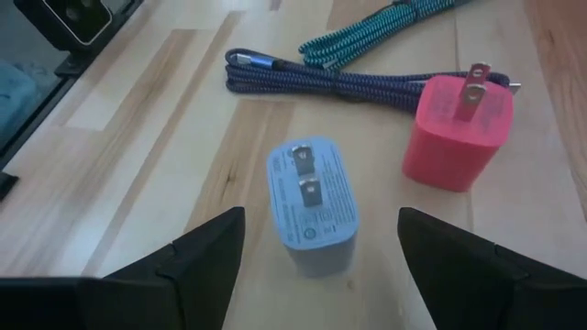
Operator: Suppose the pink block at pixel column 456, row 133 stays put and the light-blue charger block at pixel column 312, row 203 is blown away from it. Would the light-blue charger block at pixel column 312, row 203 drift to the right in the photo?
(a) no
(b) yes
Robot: (a) no
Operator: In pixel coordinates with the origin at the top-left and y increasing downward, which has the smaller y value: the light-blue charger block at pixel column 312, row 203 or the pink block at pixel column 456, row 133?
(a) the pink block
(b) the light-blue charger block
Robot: (a) the pink block
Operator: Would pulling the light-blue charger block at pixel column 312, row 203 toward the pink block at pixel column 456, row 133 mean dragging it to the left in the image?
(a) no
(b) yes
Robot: (a) no
